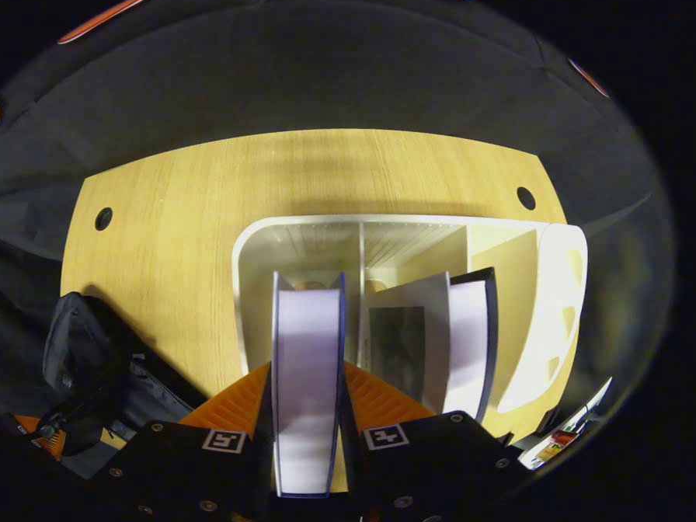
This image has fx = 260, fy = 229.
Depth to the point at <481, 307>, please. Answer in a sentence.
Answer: I'd estimate 11.6 cm.
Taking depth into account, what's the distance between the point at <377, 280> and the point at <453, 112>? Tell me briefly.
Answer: Looks like 32.6 cm.
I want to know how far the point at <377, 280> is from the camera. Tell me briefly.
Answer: Roughly 33.8 cm from the viewpoint.
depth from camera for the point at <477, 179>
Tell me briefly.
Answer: 39.0 cm, roughly.
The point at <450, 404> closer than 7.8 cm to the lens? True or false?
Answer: False.
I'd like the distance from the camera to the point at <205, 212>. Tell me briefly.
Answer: Estimated at 33.9 cm.
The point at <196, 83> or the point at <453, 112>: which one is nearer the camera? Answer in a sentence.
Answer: The point at <196, 83> is in front.
